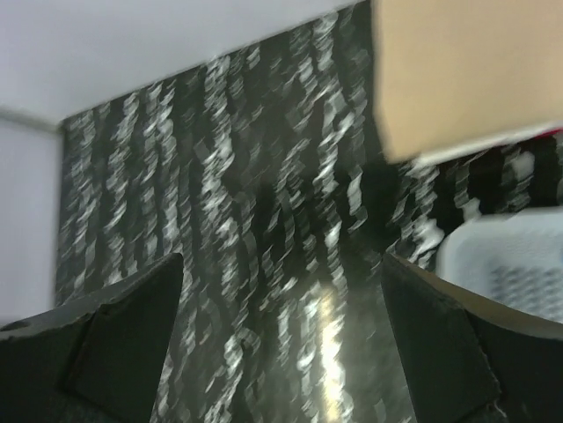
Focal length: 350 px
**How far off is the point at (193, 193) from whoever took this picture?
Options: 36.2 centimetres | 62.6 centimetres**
62.6 centimetres

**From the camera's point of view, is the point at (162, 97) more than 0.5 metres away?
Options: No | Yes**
Yes

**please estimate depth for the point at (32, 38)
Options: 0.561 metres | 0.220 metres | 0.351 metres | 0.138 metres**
0.561 metres

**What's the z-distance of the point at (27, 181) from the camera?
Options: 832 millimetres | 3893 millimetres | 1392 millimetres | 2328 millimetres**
832 millimetres

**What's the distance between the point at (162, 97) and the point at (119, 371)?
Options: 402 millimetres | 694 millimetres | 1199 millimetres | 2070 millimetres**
694 millimetres

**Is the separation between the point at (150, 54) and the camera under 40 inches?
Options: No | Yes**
Yes

